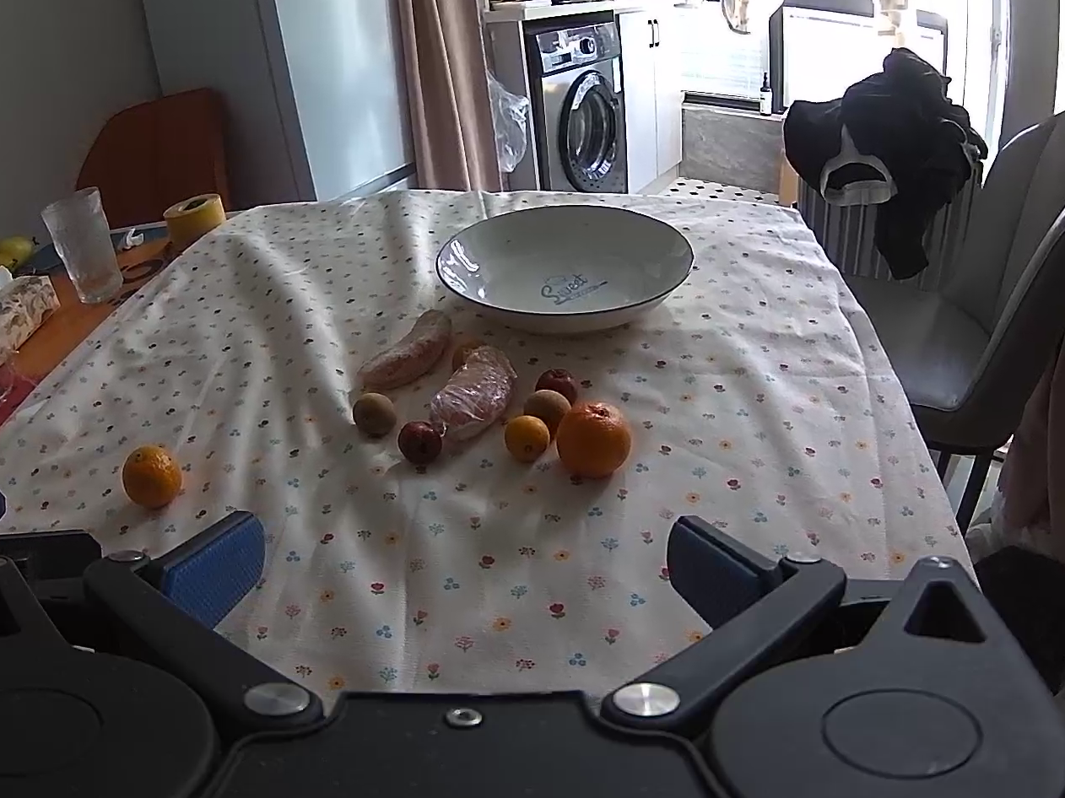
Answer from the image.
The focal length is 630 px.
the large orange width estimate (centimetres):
4.1
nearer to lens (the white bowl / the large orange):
large orange
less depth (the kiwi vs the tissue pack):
kiwi
